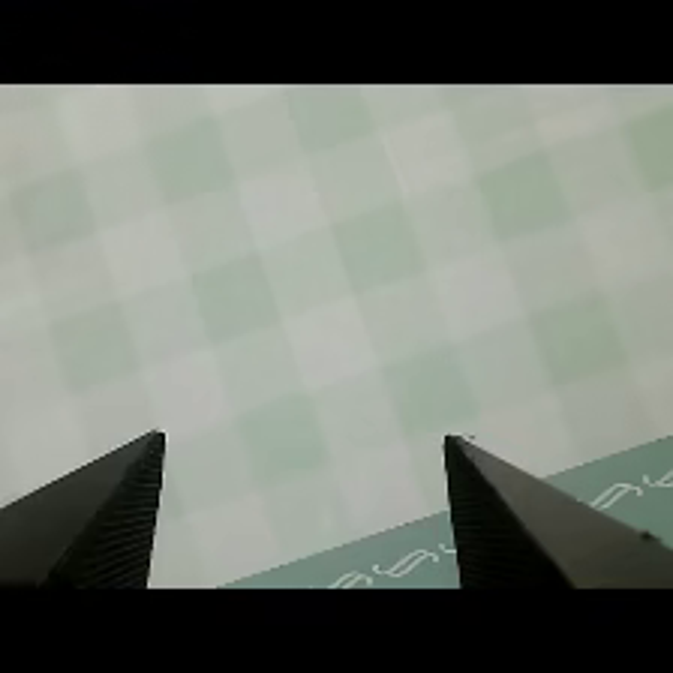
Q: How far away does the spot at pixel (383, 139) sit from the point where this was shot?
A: 37.6 cm
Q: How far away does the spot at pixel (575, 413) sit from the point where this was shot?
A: 35.8 cm
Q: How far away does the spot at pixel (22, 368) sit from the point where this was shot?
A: 37.9 cm
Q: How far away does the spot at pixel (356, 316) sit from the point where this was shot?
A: 36.9 cm
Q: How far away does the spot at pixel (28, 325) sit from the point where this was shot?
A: 38.1 cm
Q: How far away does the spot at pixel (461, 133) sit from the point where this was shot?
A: 37.3 cm
